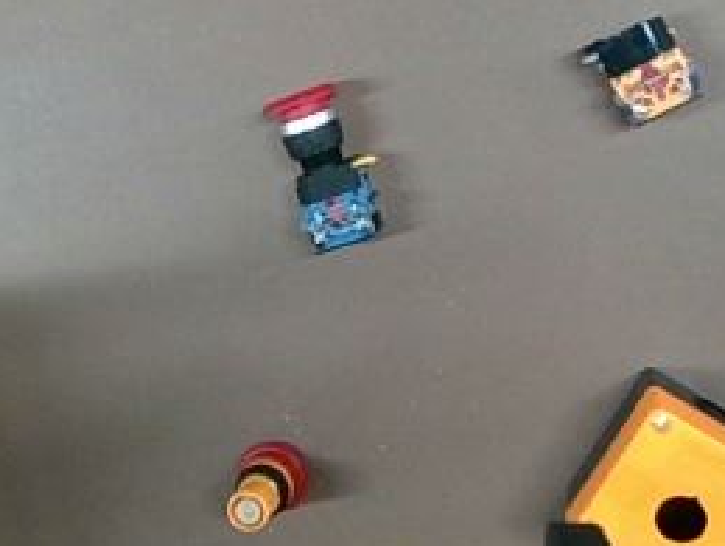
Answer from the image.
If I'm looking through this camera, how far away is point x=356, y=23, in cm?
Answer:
It's about 53.0 cm away.
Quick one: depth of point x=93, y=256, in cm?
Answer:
Its depth is about 58.3 cm.
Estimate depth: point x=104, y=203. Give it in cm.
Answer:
Depth: 57.5 cm.
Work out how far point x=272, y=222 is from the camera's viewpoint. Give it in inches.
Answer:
Roughly 22.0 in from the viewpoint.
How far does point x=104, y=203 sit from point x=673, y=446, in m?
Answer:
I'd say 0.309 m.
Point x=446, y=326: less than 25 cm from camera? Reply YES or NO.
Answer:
NO
